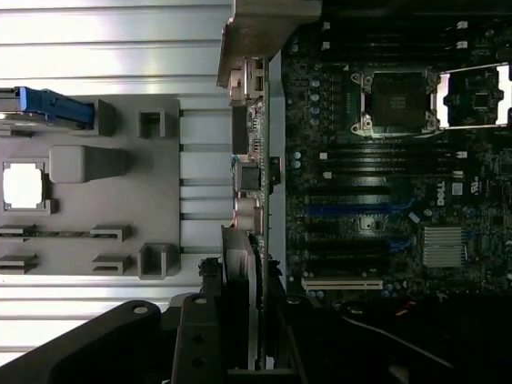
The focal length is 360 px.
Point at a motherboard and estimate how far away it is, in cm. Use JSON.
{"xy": [399, 102], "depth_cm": 38.6}
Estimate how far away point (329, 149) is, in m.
0.39
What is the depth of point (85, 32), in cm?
41.0
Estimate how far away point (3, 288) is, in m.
0.43
